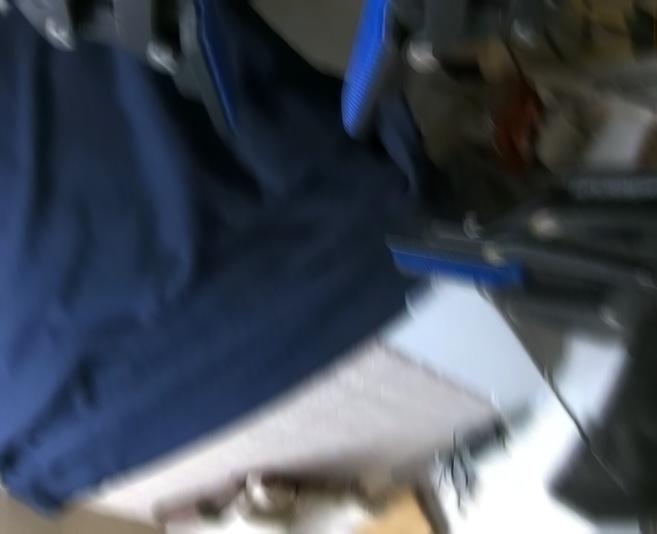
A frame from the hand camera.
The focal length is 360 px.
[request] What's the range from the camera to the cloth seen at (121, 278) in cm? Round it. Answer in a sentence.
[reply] It's roughly 15 centimeters from the lens.
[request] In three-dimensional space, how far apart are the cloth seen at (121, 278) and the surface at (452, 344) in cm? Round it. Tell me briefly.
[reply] 25 centimeters
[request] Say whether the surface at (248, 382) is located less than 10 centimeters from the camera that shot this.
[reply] no
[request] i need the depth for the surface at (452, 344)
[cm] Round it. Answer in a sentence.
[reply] The surface at (452, 344) sits about 28 centimeters away.
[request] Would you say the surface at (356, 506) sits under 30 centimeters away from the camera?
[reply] no
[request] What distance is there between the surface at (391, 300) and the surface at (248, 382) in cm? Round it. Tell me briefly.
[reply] Around 11 centimeters, point to point.
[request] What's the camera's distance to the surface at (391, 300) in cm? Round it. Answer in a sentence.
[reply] That's 22 centimeters.
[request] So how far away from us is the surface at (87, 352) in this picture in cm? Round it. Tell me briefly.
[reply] Roughly 17 centimeters from the viewpoint.
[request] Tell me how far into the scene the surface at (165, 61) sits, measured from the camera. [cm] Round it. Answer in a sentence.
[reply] It's roughly 7 centimeters from the lens.
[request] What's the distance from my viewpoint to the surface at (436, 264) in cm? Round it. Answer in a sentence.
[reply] I'd say 16 centimeters.
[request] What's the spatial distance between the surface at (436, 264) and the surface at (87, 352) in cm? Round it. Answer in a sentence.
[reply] My estimate is 20 centimeters.
